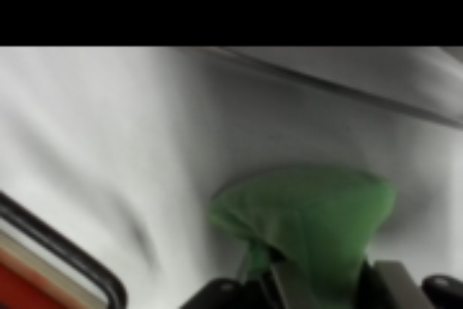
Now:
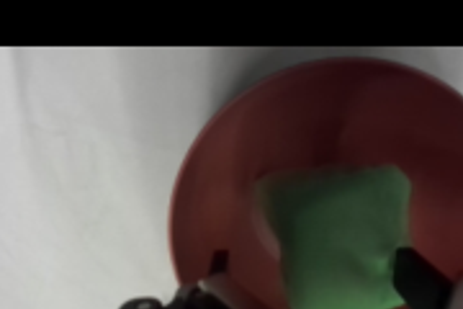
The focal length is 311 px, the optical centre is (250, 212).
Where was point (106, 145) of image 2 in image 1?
out of view
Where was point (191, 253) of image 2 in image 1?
out of view
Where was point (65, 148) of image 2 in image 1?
out of view
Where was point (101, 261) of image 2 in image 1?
out of view
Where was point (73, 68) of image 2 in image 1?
out of view
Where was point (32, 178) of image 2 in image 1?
out of view
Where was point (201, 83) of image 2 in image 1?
out of view
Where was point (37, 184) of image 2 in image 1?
out of view
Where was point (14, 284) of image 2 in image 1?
out of view
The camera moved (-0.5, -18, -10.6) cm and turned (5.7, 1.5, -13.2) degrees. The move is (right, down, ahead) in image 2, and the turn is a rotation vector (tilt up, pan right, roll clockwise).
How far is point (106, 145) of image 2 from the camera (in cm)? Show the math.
In image 1: out of view, so can't triangulate
Depth ≈ 21.2 cm
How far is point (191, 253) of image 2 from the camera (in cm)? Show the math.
In image 1: out of view, so can't triangulate
Depth ≈ 17.5 cm
